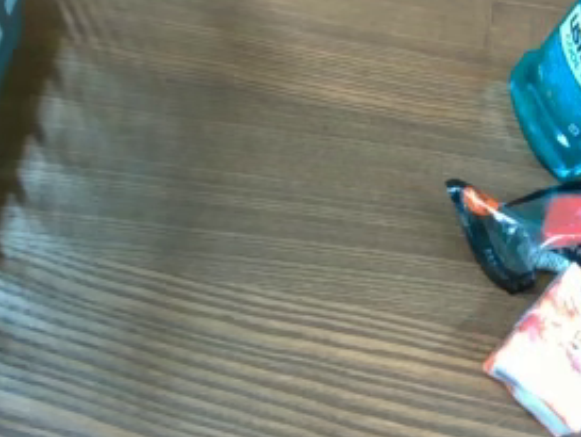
Please tell me the depth of the spot at (577, 269) as seen from the camera. No need to be exact. Use a full sentence. The distance between the camera and the spot at (577, 269) comes out to 37 centimeters.
The spot at (226, 77) — depth? No need to be exact. Use a full sentence. Relative to the camera, the spot at (226, 77) sits at a depth of 42 centimeters.
camera to the spot at (173, 241) distance pls
No need to be exact. Use a full sentence. The spot at (173, 241) lies at roughly 39 centimeters from the camera.
What's the depth of the spot at (107, 212) in this frame? No need to be exact. Use a full sentence. The image puts the spot at (107, 212) at a depth of 39 centimeters.
When you look at this picture and think about how far things are from the camera, which would you say is nearer, the spot at (571, 376) or the spot at (396, 163)? Use a full sentence. In the comparison between the spot at (571, 376) and the spot at (396, 163), the closer to the camera is the spot at (571, 376).
What depth does the camera see the spot at (226, 92) at? No need to be exact. Use a full sentence. The spot at (226, 92) is at a depth of 42 centimeters.
The spot at (226, 92) is how far from the spot at (577, 269)? No need to be exact. Use a full sentence. The spot at (226, 92) lies at a distance from the spot at (577, 269) of about 22 centimeters.
